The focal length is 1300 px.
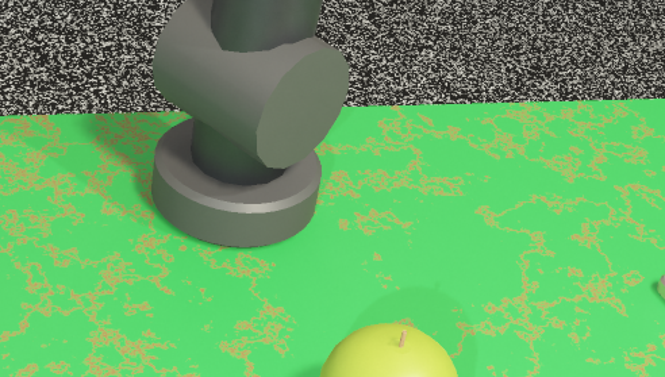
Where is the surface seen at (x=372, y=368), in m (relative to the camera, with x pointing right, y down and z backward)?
(0.020, 0.091, -0.654)

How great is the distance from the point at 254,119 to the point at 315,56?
0.052 meters

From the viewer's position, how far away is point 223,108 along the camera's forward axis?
30.08 inches

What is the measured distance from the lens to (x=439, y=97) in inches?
97.51

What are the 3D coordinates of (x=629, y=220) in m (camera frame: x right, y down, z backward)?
(0.210, 0.023, -0.908)

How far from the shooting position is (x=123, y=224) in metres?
0.817

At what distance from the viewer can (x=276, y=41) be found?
0.754 meters

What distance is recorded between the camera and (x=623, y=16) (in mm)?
2883

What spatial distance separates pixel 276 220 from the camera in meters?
0.808

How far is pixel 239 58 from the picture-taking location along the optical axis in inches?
29.84

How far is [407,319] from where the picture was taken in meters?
0.787

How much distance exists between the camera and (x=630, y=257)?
0.874 meters

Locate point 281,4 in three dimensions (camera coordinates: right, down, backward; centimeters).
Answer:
(-2.9, -10.5, -74.1)
